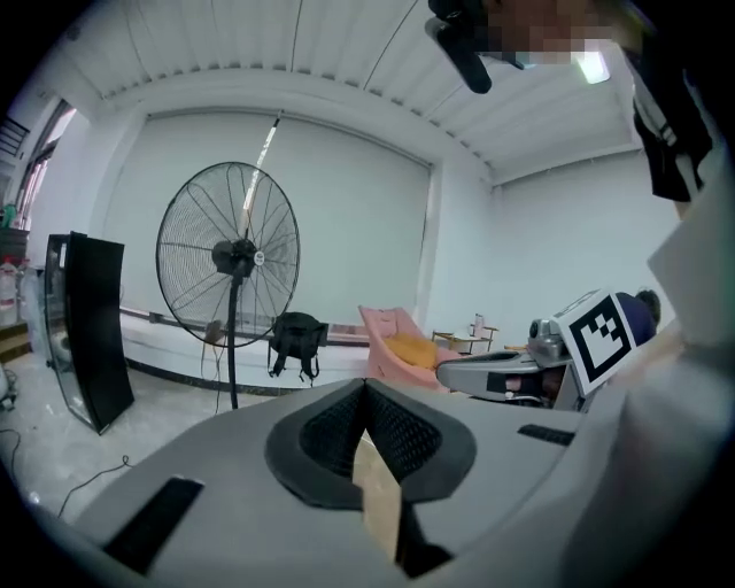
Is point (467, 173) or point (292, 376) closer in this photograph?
point (292, 376)

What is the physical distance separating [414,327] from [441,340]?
39.5 cm

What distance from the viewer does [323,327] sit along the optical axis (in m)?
1.368

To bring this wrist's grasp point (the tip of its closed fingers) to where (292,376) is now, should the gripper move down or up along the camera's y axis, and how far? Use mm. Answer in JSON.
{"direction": "down", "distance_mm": 597}

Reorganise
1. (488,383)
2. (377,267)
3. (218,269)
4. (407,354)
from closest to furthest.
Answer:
1. (488,383)
2. (218,269)
3. (407,354)
4. (377,267)

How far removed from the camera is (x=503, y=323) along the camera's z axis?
1755 mm

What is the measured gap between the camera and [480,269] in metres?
1.908

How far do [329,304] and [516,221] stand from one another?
2.445m

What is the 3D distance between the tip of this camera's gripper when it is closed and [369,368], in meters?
1.161

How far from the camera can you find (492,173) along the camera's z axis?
181.9cm

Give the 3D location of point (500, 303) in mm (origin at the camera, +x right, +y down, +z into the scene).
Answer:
(1671, 124, 1828)

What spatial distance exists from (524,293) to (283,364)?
2.525 metres

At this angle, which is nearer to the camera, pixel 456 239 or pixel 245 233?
pixel 245 233

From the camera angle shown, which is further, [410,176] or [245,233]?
[410,176]

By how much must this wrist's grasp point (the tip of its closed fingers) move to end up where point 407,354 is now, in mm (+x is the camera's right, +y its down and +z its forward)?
(260, 334, 946)

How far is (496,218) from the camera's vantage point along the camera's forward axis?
191.5 cm

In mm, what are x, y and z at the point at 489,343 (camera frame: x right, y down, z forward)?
(1352, 546, 1606)

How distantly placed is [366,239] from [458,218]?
110.0 centimetres

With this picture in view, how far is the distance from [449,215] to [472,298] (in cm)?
99.9

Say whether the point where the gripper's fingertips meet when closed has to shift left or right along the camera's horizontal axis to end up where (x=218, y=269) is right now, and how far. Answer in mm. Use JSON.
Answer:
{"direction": "left", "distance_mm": 643}

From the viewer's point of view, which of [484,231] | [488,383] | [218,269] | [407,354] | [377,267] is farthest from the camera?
[484,231]

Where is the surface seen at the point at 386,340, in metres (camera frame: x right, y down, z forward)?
(0.145, 0.320, 1.152)

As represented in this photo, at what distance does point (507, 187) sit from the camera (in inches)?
69.06

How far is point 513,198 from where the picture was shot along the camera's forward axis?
5.507ft

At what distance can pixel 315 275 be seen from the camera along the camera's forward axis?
1.455 metres

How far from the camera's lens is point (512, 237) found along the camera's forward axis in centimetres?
172.4

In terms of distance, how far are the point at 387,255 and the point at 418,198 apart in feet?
2.580
